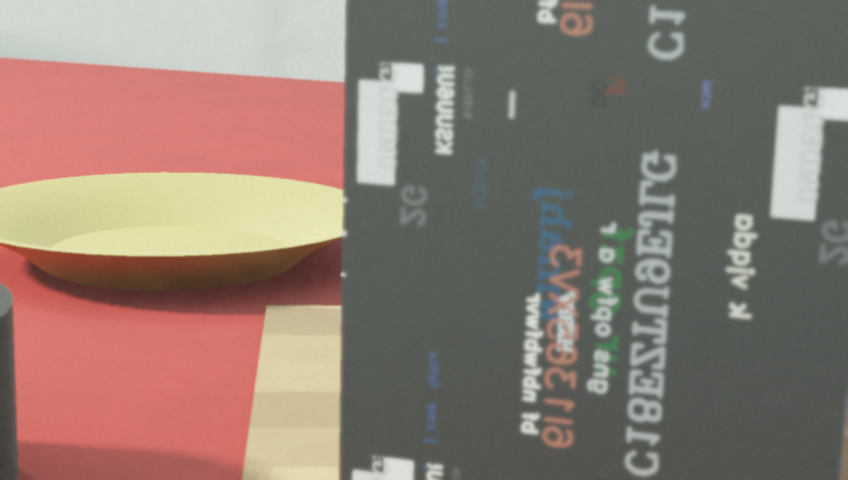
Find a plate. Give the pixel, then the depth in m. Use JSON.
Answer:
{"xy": [168, 228], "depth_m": 0.671}

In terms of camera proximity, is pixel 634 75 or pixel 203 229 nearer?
pixel 634 75

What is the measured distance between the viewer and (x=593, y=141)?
28.9cm

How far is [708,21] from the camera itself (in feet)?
0.91

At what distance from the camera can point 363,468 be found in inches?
12.50

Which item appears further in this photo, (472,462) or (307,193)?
(307,193)

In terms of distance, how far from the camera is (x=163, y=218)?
68.0 cm

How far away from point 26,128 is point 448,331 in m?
0.72

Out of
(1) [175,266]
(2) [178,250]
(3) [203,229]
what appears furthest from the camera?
(3) [203,229]

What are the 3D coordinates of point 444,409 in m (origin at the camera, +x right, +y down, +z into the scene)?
(0.004, 0.034, 0.309)

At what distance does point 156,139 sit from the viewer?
941mm

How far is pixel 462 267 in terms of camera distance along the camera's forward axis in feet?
0.99

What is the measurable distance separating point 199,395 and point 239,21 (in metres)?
3.92

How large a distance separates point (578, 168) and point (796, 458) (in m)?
0.07

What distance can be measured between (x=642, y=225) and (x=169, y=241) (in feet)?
1.26

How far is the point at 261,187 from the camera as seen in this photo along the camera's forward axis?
2.279ft

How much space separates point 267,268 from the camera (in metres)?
0.59

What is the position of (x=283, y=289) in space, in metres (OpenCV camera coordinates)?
(-0.053, 0.019, 0.588)
